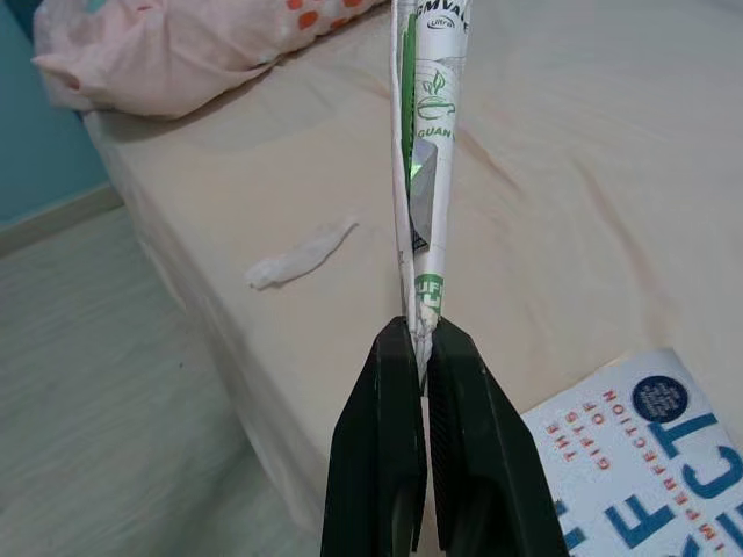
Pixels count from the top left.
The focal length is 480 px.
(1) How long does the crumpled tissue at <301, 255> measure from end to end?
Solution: That's around 107 millimetres.
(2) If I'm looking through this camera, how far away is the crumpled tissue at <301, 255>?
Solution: The depth is 480 millimetres.
